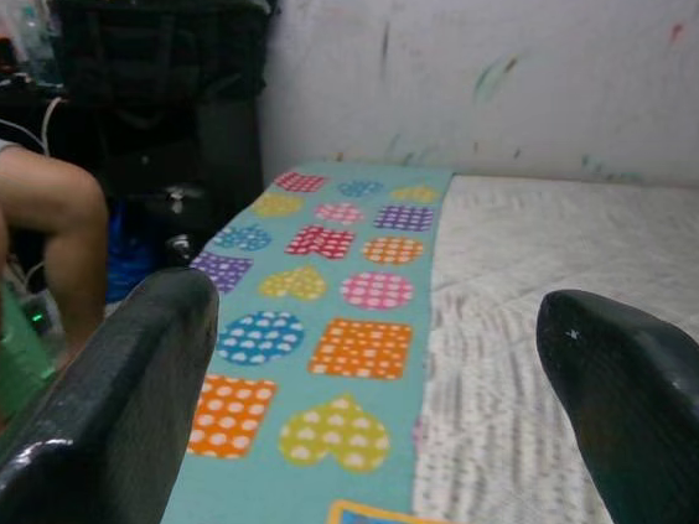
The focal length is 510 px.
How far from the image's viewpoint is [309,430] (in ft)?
1.878

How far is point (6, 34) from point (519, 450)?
4.979 feet

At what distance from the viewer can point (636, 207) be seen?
1.196 m

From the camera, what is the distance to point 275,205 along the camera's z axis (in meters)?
1.194

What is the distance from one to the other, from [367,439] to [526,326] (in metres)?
0.331

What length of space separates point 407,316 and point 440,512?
1.133 feet

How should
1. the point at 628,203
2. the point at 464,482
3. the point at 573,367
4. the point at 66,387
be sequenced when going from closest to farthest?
the point at 66,387 → the point at 573,367 → the point at 464,482 → the point at 628,203

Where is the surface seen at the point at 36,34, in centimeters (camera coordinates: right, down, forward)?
(-82.2, -59.9, 132.8)

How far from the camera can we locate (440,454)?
540 millimetres

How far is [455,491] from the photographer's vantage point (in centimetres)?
49.7

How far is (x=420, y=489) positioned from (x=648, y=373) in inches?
18.91

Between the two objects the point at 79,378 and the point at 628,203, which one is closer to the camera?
the point at 79,378

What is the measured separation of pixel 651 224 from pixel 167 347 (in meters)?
1.240

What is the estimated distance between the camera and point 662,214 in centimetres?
115.5

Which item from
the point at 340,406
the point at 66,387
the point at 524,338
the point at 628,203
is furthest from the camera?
the point at 628,203

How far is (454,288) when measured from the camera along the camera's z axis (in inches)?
34.05

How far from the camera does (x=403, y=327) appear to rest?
0.757 meters

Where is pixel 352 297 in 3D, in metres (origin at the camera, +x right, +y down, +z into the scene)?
(0.006, 0.061, 0.836)

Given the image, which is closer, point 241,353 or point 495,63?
point 241,353

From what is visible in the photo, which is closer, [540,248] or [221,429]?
[221,429]

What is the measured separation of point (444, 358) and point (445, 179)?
0.783 meters

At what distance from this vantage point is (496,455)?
0.537 m

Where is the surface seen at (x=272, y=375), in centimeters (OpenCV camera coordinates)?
(-10.2, 15.1, 66.0)
